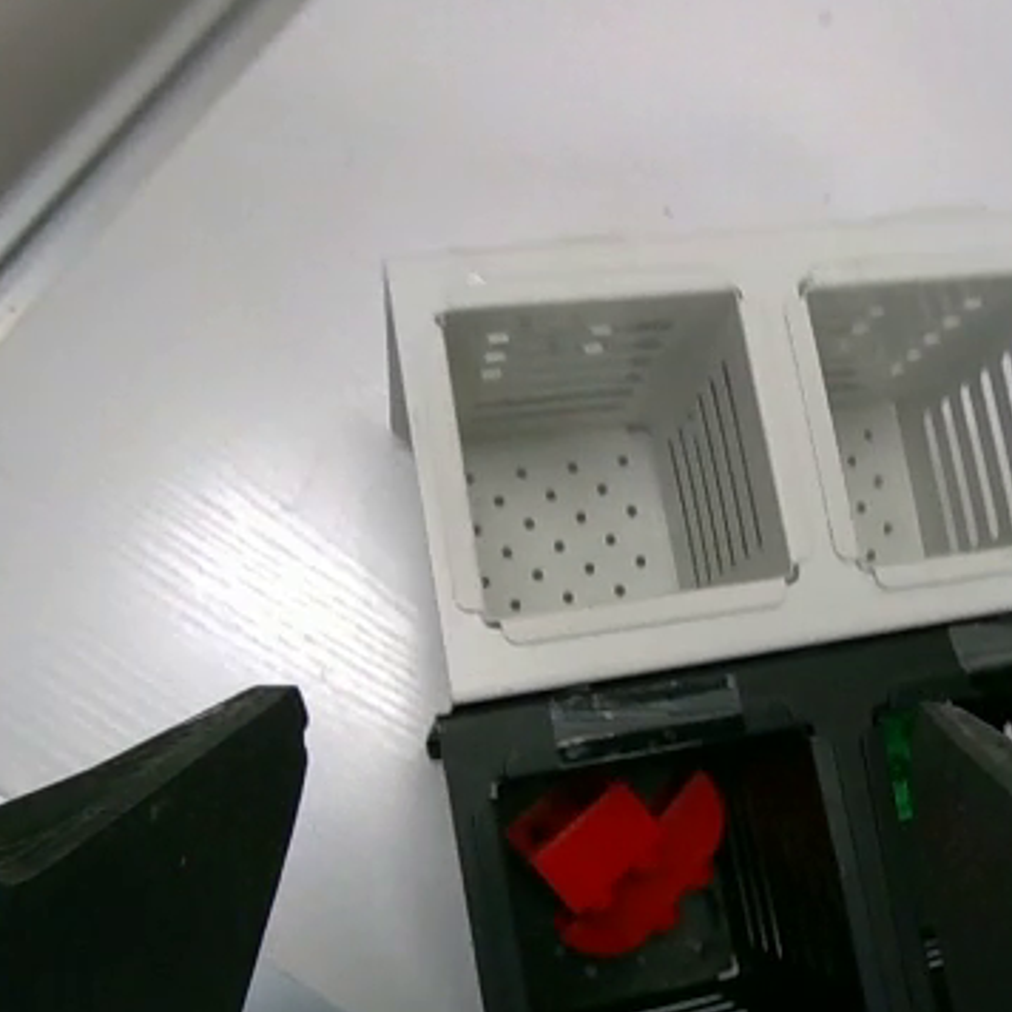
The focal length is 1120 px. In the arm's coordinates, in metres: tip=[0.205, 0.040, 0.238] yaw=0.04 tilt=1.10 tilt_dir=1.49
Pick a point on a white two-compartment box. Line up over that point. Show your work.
White two-compartment box: at (731, 444)
Where the gripper would land: (512, 764)
Error right in the image ≈ 0.058 m
Error up in the image ≈ 0.087 m
Image right, in the arm's axes = (cos(yaw), sin(yaw)) = (cos(0.04), sin(0.04)) = (0.999, 0.040)
Image up, in the arm's axes = (-sin(yaw), cos(yaw)) = (-0.040, 0.999)
Move = error right * image right + error up * image up = 0.058 * (0.999, 0.040) + 0.087 * (-0.040, 0.999) = (0.054, 0.089) m
Goal = tip + move = (0.205, 0.040) + (0.054, 0.089) = (0.259, 0.129) m
Distance to move = sqrt(0.054^2 + 0.089^2) = 0.104 m
Lined up before moving (within 0.02 m)? 0.104 >= 0.02, so no
